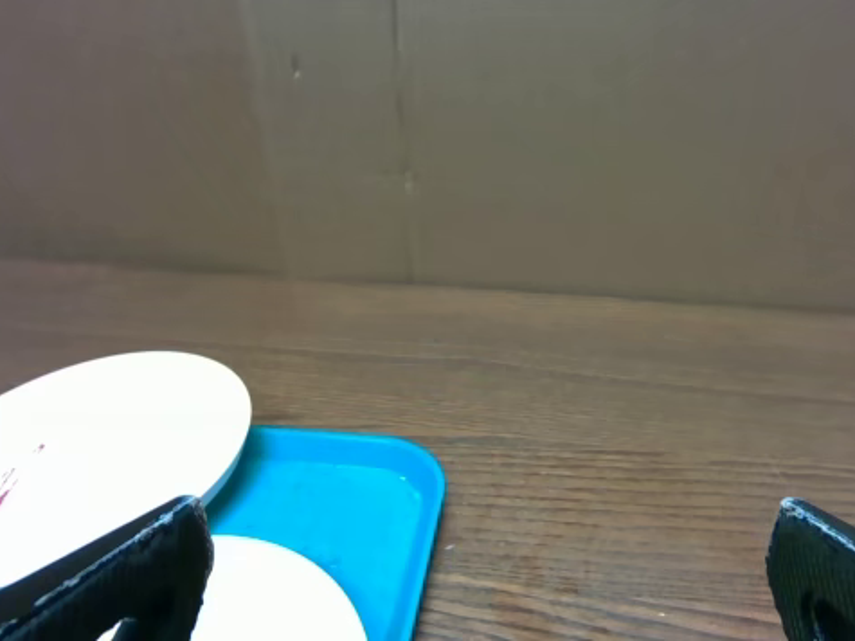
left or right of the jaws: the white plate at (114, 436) Left
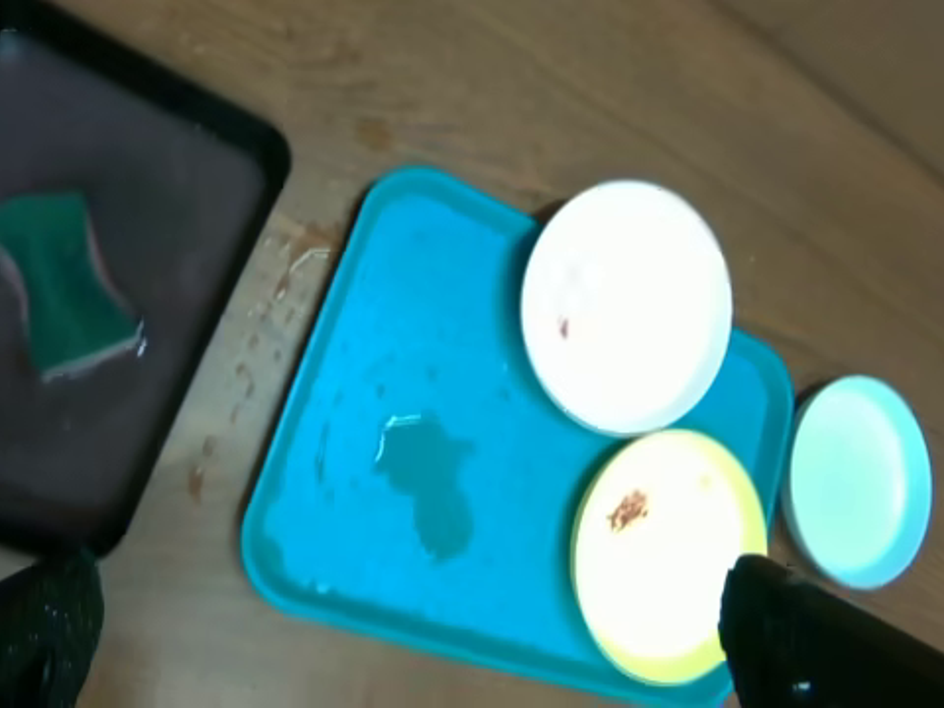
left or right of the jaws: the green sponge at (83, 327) Left
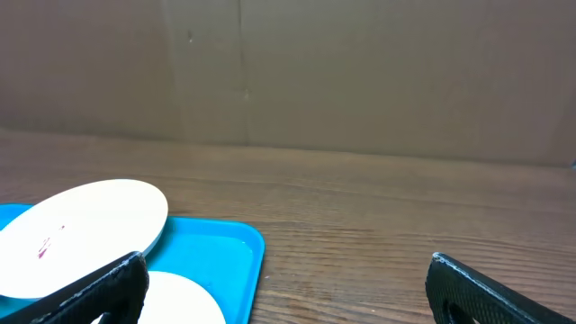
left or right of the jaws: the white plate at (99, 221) Left
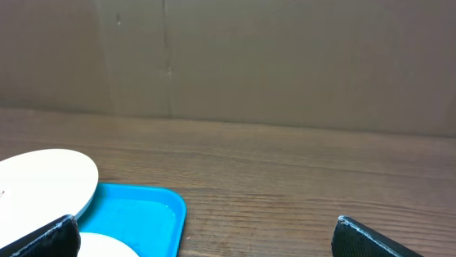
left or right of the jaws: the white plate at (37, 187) Left
